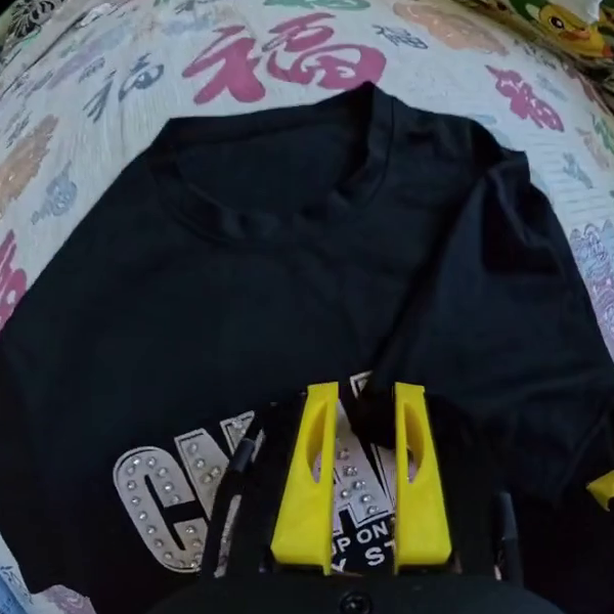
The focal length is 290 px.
What's the depth of the spot at x=519, y=389 in this frame, in mm? No need to be exact.

182 mm.

Depth reading at the spot at x=483, y=189, in mm? No need to be exact.

216 mm.

Tell me the distance between the camera and the spot at x=566, y=368. (in mm) No need to be exact.

186 mm.

Along the viewing direction, how far away is the spot at x=497, y=332, in mm? No need to be exact.

195 mm.

Find the distance between the spot at x=510, y=407 and the camera. (in mm) No need to be exact.

179 mm.

